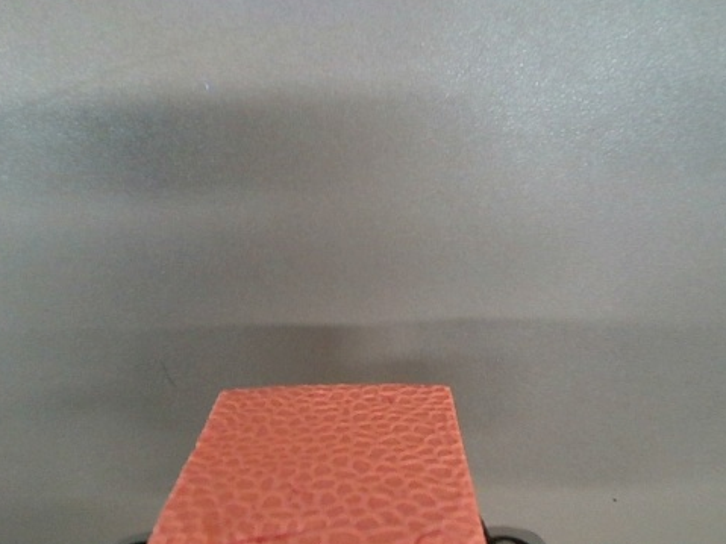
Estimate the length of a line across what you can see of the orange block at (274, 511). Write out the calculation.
True span ≈ 5.7 cm
Endpoints: (162, 511), (476, 511)
Span in pixels = 476 - 162 = 314 px
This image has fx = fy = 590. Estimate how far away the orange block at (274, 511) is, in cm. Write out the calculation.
Depth = focal length × true span / span in pixels = 590 × 5.7 / 314 = 10.7 cm
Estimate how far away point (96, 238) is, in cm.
20.9
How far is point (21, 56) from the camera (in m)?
0.19
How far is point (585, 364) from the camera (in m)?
0.21
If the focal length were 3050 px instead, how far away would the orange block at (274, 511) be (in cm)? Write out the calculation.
Depth = focal length × true span / span in pixels = 3050 × 5.7 / 314 = 55.4 cm
